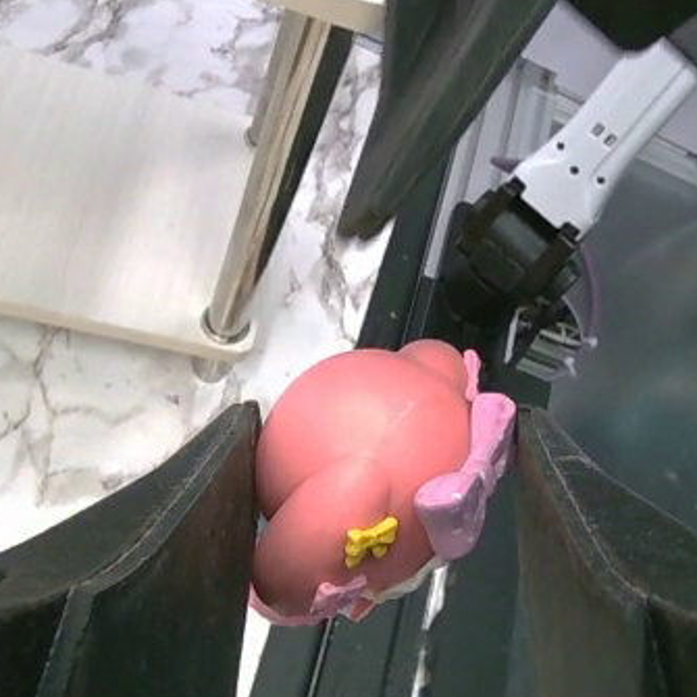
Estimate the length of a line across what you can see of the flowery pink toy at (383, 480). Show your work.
Actual size ≈ 4.0 cm
Endpoints: (380, 599), (388, 351)
Size in the image = sqrt((388 - 380)^2 + (599 - 351)^2) = 248 px
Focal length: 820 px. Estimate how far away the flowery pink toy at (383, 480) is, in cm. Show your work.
Distance from the camera = focal length * actual size / size in the image = 820 * 4.0 / 248 = 13.2 cm
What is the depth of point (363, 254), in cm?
67.0
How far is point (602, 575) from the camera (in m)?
0.076
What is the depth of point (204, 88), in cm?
69.6
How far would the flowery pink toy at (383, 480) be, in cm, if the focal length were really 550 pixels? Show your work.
Distance from the camera = focal length * actual size / size in the image = 550 * 4.0 / 248 = 8.9 cm
